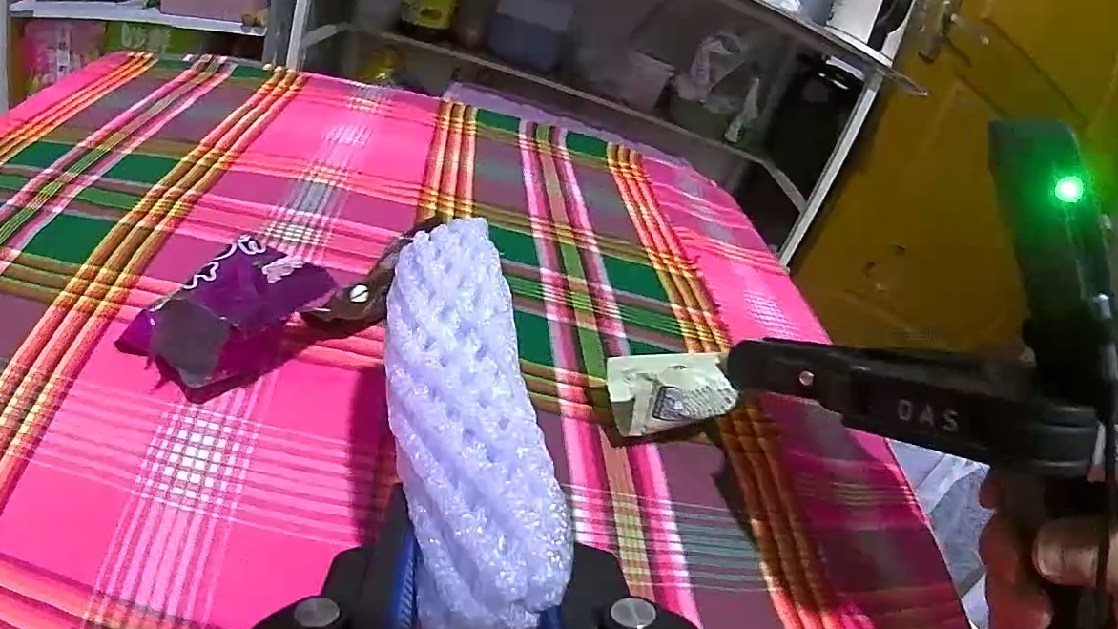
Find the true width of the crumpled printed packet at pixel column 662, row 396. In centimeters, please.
2.9 centimeters
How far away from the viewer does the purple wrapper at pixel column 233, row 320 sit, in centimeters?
16.2 centimeters
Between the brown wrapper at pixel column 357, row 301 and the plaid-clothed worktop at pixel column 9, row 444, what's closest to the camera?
the plaid-clothed worktop
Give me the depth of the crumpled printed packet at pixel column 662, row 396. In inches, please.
8.2 inches
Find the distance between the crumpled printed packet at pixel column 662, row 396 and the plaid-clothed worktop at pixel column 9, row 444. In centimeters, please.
22.8 centimeters
